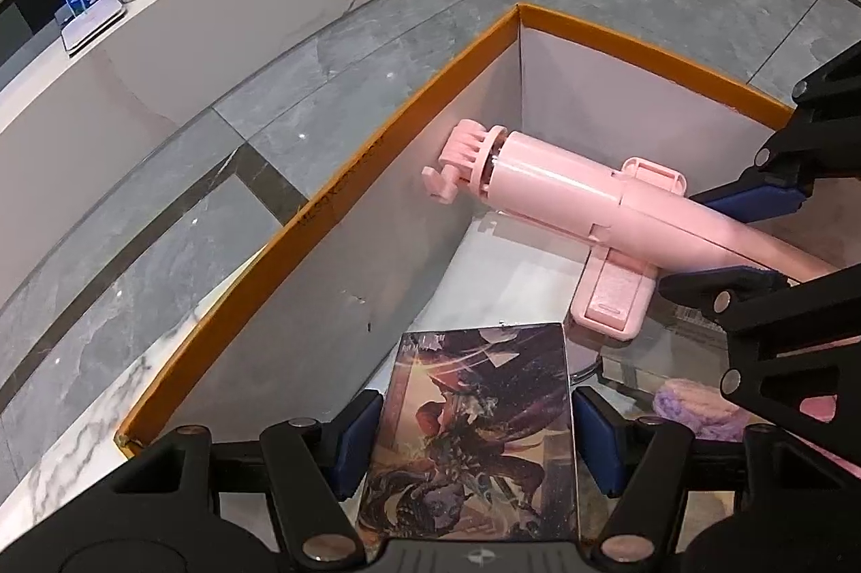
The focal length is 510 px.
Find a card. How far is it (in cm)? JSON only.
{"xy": [475, 452], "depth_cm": 12.4}
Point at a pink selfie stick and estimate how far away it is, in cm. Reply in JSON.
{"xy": [638, 222], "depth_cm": 16.5}
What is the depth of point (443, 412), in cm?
13.3
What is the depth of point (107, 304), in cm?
74.8
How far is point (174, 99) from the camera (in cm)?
89.5
